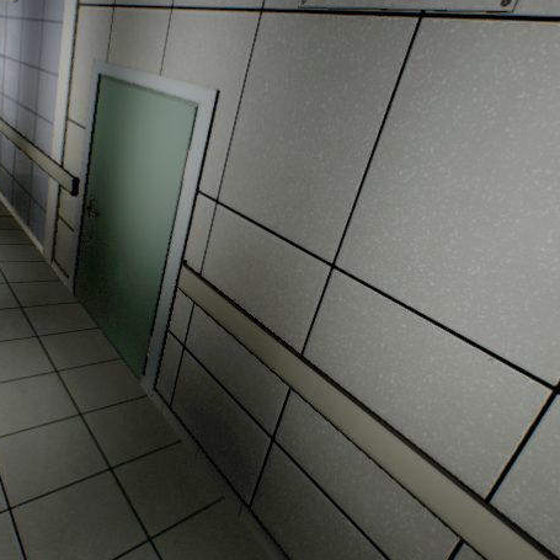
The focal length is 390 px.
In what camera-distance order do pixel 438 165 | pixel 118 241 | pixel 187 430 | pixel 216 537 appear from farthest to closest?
pixel 118 241
pixel 187 430
pixel 216 537
pixel 438 165

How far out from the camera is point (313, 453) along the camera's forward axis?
1.90 m

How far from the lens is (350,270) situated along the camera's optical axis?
1.70m

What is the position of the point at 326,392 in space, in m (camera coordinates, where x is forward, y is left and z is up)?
(1.76, -0.21, -0.50)

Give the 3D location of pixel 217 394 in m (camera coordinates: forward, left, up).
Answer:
(2.42, 0.38, -0.70)

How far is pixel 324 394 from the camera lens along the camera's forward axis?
177cm

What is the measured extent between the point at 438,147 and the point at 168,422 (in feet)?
8.05

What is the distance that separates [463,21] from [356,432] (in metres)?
1.59

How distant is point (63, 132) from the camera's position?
3.94 metres

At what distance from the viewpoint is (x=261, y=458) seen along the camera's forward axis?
2.17m

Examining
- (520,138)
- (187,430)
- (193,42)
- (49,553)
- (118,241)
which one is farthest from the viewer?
(118,241)

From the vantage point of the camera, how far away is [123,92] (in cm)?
304

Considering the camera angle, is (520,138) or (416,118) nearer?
(520,138)

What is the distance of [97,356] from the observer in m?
3.25

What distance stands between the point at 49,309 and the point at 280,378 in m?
2.74

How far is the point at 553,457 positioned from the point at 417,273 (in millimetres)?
711

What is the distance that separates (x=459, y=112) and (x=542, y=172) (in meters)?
0.35

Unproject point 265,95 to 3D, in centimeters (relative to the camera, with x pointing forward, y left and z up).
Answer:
(200, 7, 94)

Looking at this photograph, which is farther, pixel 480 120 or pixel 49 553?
pixel 49 553

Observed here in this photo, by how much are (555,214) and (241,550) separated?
216 cm

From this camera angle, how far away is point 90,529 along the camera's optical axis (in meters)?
2.01

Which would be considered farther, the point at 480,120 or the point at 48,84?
the point at 48,84

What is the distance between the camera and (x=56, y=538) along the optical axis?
6.33 ft
